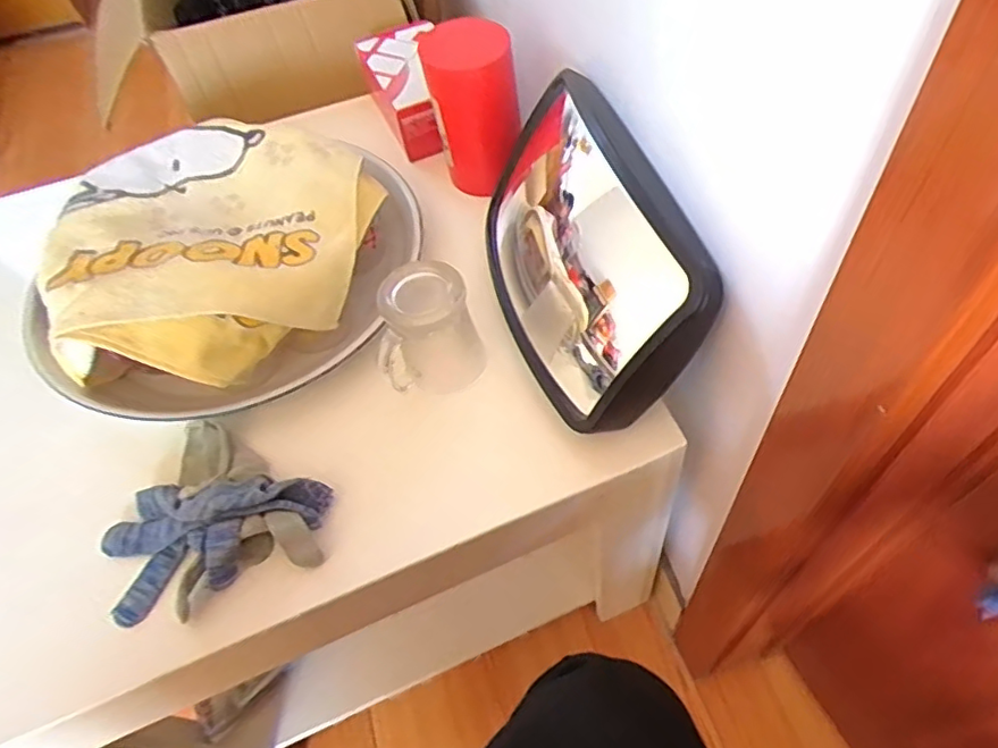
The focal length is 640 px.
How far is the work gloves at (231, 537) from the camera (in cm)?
46.4
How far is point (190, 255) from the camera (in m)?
0.52
